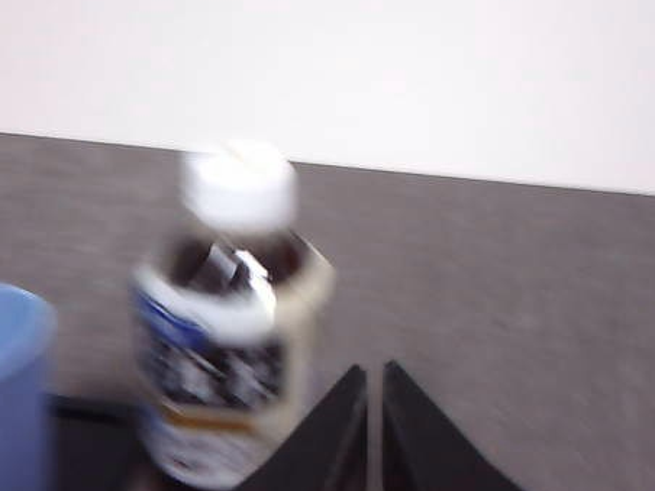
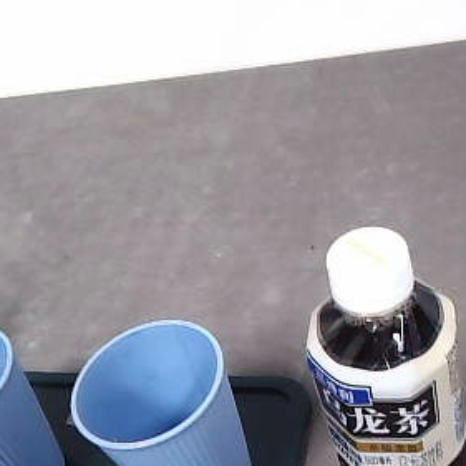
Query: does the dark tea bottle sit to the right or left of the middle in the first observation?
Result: left
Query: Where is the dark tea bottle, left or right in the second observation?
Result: right
